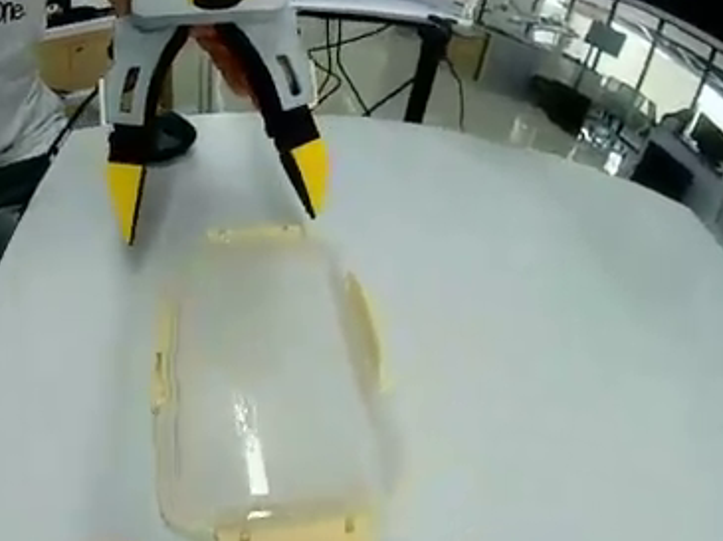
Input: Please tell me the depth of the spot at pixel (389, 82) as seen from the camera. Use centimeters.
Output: From where the picture was taken, the spot at pixel (389, 82) is about 328.4 centimeters away.
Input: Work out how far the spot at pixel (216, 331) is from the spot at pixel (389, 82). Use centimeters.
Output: The spot at pixel (216, 331) and the spot at pixel (389, 82) sit about 349.7 centimeters from each other.
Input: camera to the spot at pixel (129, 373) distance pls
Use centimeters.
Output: The spot at pixel (129, 373) sits 18.0 centimeters from the camera.
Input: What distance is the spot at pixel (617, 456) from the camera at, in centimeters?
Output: From the viewpoint of this photo, the spot at pixel (617, 456) is 21.3 centimeters away.
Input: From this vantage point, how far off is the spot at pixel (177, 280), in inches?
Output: The range from the camera to the spot at pixel (177, 280) is 9.2 inches.
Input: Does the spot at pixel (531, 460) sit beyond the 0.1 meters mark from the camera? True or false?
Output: True.
